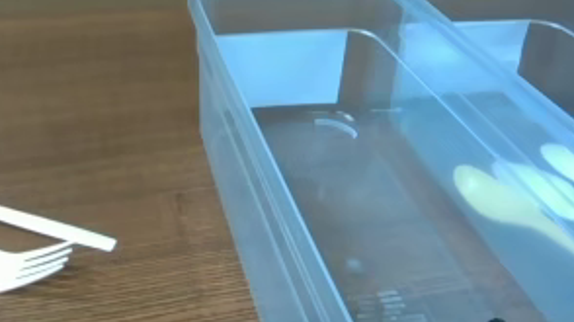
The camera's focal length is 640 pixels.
Prompt: Find the distance between point x=127, y=215 and the camera.
Options: 1199 mm | 193 mm | 652 mm | 354 mm
Response: 354 mm

Prompt: Where along the depth axis is point x=120, y=28, counting from the camera?
Options: 552 mm | 365 mm
Response: 552 mm

Prompt: Between point x=192, y=203 and point x=530, y=26, what's closest to the camera?
Options: point x=530, y=26 | point x=192, y=203
Response: point x=192, y=203

Prompt: What depth would a depth sensor at the camera report for point x=393, y=84?
Options: 437 mm | 276 mm | 690 mm | 1091 mm
Response: 437 mm

Prompt: How far back from the lens is point x=362, y=110?
Options: 456 mm | 1733 mm | 889 mm
Response: 456 mm

Prompt: I want to know how far point x=120, y=28 is from point x=96, y=28.
Options: 21 mm | 49 mm | 32 mm
Response: 21 mm

